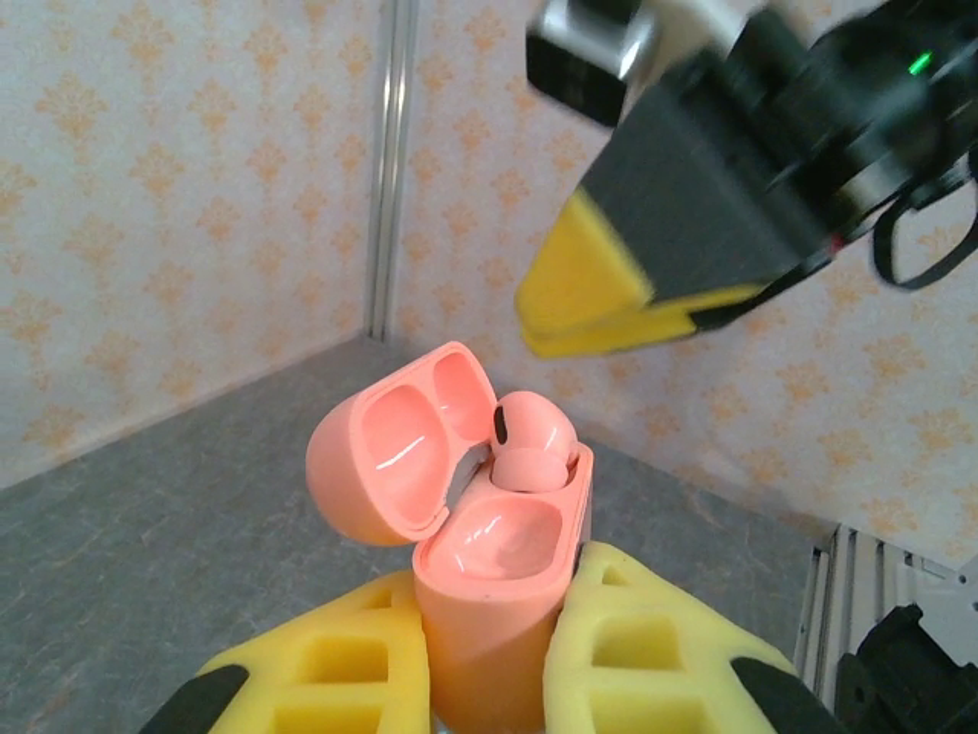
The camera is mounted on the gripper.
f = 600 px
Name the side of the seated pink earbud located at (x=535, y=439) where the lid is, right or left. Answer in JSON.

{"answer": "left"}

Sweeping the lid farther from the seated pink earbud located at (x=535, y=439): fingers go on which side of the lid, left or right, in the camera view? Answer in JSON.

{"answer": "right"}

